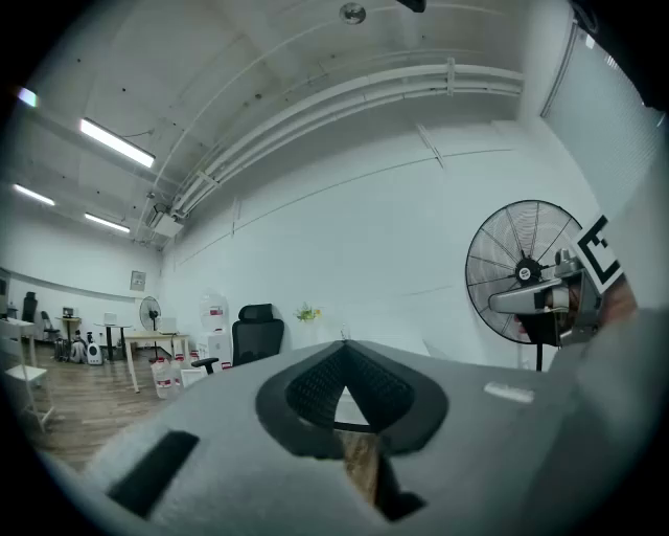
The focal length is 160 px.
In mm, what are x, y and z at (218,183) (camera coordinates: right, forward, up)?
(-1585, 1684, 1110)

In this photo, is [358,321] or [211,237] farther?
[211,237]

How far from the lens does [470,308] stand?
33.00 inches

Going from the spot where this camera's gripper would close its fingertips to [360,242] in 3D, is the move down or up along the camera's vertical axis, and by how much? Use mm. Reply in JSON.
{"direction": "up", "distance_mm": 239}

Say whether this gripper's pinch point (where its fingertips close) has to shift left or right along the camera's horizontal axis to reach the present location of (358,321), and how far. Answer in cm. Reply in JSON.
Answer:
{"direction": "right", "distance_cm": 14.4}

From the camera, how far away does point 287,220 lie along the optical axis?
152.2cm

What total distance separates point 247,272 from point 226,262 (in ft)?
1.660

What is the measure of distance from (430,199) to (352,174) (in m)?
0.725

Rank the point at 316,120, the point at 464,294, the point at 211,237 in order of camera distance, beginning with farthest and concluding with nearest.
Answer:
the point at 211,237 > the point at 316,120 > the point at 464,294

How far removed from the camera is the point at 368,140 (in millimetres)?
1365

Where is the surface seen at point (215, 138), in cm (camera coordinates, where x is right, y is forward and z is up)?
(-172.8, 154.0, 182.3)

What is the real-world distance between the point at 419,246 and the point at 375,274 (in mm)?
373

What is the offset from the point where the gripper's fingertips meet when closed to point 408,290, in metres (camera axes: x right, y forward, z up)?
(0.477, 0.905, -0.112)

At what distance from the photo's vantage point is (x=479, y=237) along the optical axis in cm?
85.0

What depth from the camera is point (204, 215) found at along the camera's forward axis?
2.430 metres

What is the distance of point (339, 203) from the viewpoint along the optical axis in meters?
1.338

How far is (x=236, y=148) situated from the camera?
128.9 cm

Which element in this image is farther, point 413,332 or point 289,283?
point 289,283

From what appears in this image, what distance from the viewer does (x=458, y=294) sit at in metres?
0.887

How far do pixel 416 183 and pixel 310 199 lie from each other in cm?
96.5

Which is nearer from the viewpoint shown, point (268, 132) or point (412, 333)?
point (412, 333)

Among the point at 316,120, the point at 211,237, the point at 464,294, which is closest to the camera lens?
the point at 464,294

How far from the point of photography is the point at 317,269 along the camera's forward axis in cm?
129.8

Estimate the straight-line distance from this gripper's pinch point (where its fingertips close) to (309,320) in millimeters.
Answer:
1026

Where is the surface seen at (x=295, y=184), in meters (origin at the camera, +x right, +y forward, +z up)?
(-0.459, 1.593, 0.898)

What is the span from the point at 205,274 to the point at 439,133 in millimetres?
3447

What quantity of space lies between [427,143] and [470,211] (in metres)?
0.782
